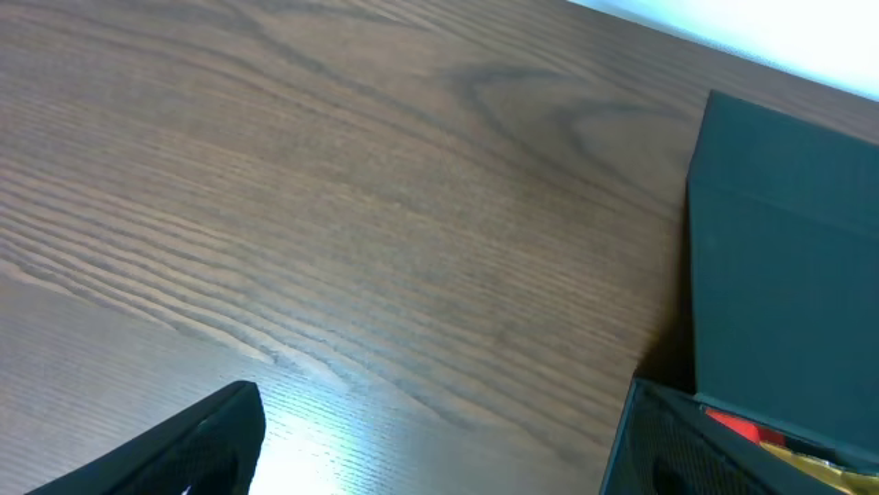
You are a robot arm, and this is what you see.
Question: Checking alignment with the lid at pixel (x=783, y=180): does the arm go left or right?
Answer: right

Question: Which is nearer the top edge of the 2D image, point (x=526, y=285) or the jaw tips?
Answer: point (x=526, y=285)

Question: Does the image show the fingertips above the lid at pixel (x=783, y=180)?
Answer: no

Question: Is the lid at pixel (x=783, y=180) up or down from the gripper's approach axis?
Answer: down

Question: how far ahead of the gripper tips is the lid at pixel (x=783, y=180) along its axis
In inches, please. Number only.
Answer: 10.9

